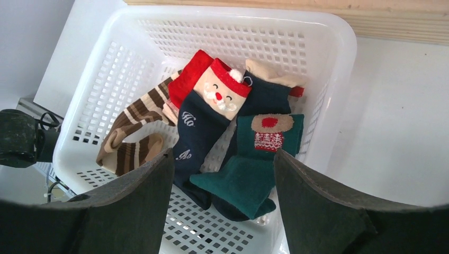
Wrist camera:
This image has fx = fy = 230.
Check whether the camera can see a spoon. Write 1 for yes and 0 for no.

0

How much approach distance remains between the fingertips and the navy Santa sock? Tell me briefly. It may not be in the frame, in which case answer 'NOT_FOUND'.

107 mm more.

